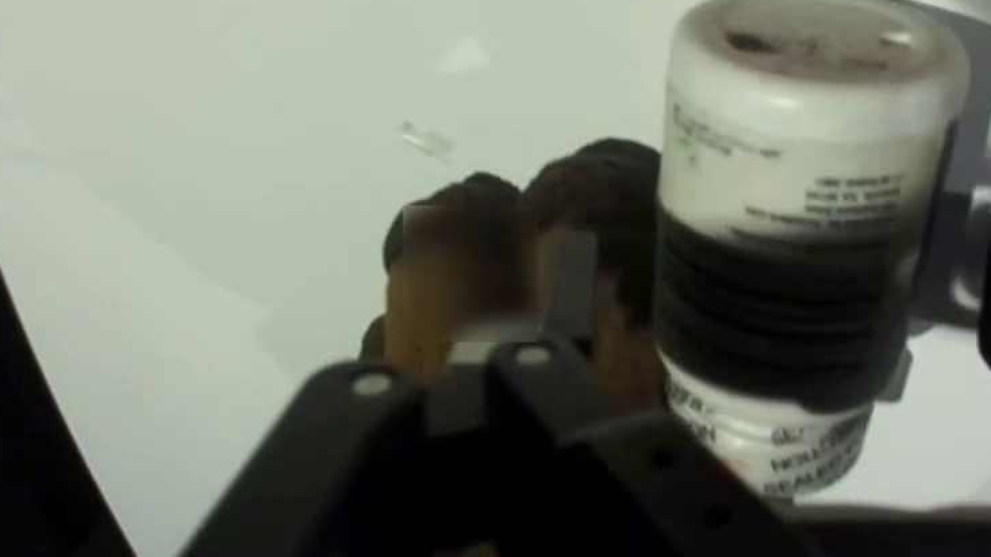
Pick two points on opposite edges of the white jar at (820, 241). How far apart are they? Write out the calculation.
Physical size ≈ 4.4 cm
Endpoints: (657, 188), (918, 274)
Apparent size = sqrt((918 - 657)^2 + (274 - 188)^2) = 275 px
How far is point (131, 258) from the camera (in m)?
0.305
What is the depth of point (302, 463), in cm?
10.0
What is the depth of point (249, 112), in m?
0.252
